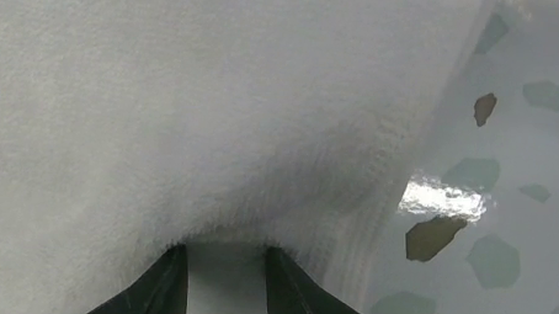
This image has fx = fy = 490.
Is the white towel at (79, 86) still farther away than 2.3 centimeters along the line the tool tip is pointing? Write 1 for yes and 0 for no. 1
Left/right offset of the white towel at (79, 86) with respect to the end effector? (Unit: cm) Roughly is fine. Something like 4 centimeters to the left.
